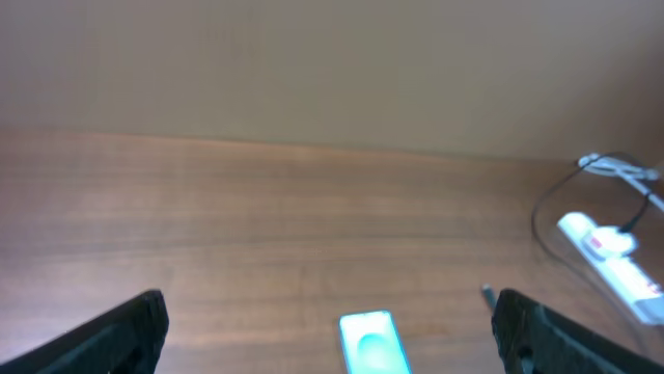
Depth ordering question: point x=364, y=246 in front of point x=238, y=118 relative to the camera?
Yes.
From where the camera sits, does point x=144, y=338 lie nearer than point x=331, y=71?
Yes.
Work out how far point x=364, y=246 is from point x=144, y=338. Use m.
0.444 metres.
Please tell me the depth of point x=554, y=104 as seen from the camera. Use m.
0.693 metres.
what is distance of point x=156, y=116 to the camera
Use m.
0.586 metres.
How far is point x=477, y=65 from where the picture was taken? Use m.
0.609 metres.
